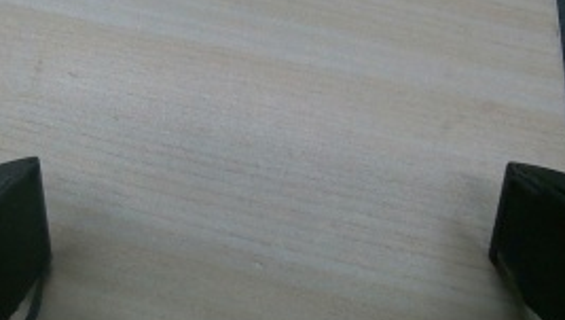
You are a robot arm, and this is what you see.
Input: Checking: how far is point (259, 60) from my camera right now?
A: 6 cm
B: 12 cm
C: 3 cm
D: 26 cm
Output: B
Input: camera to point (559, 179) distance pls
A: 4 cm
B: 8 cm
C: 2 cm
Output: B
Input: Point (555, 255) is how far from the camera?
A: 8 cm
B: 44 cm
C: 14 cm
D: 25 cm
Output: A
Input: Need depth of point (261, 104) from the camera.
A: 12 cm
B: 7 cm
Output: A
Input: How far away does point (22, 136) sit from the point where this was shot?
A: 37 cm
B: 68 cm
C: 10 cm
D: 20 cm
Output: C
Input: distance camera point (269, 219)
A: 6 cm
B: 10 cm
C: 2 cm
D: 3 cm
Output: B
